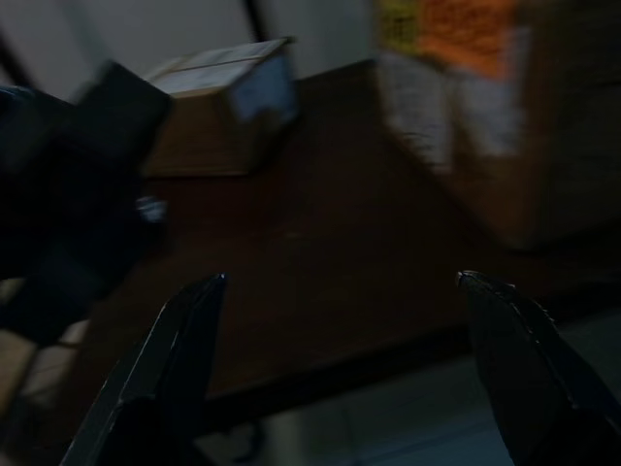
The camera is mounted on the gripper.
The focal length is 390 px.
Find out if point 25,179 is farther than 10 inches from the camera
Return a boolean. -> false
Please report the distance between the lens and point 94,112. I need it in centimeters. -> 12.9
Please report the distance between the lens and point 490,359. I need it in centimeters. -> 9.2
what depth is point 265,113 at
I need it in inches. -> 20.0
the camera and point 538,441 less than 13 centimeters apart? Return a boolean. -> true
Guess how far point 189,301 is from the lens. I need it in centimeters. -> 8.8
